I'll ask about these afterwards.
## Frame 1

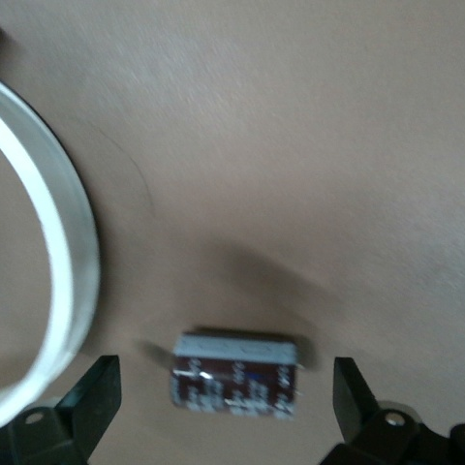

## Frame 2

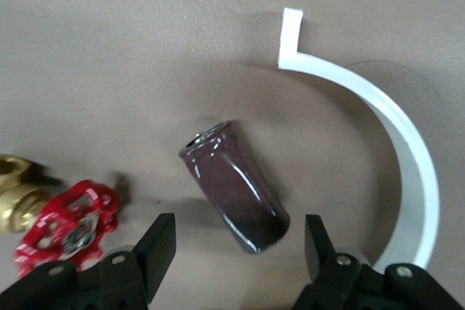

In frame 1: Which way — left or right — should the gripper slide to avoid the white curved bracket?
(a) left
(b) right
(b)
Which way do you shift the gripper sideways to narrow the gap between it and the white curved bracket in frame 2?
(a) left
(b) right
(b)
